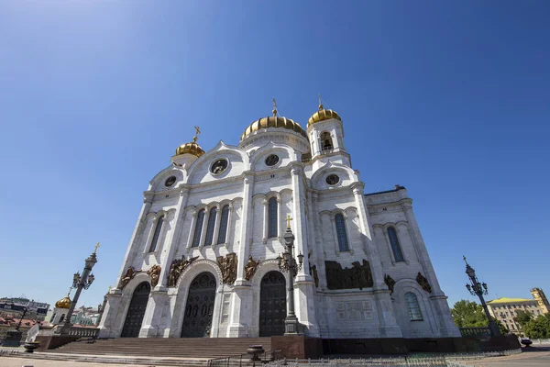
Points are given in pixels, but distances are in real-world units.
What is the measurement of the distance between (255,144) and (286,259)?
1781cm

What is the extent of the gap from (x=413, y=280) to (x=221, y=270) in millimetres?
12987

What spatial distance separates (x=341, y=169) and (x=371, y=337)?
12280mm

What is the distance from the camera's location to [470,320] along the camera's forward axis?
4447 centimetres

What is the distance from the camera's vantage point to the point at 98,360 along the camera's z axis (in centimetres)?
1117

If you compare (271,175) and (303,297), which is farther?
(271,175)

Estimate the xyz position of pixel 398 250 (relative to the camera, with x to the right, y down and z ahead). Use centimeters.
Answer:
(915, 493, 1916)

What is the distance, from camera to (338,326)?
1507cm

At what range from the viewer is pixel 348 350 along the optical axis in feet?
46.2

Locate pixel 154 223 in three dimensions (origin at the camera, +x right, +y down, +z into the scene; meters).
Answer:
(-9.91, 3.28, 21.22)

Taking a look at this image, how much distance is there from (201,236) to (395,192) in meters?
16.1

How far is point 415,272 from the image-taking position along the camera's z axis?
1791 cm

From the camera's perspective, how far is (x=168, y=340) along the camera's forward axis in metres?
14.0

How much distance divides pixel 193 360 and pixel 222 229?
9739mm

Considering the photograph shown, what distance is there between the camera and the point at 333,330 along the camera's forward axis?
14898 millimetres

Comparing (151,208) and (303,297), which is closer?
(303,297)

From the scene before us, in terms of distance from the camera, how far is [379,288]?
1535 cm

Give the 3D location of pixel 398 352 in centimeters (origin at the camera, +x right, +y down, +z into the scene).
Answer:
(638, 875, 1334)

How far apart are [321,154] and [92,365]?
20.9m

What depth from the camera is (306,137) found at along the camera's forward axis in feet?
99.0

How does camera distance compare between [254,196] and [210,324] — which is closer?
[210,324]

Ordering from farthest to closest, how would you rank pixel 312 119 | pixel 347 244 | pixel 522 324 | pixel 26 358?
pixel 522 324 > pixel 312 119 > pixel 347 244 > pixel 26 358

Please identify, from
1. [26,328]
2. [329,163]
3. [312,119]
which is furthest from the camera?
[26,328]
